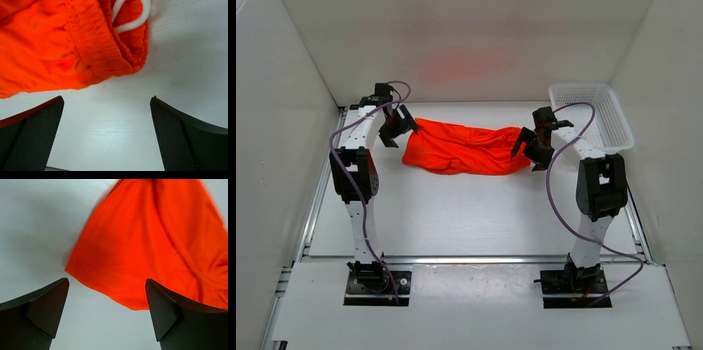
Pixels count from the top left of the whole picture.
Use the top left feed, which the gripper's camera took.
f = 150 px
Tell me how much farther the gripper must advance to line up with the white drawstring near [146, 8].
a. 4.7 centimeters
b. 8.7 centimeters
a

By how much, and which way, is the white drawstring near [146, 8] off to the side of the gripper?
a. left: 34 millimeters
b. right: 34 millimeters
b

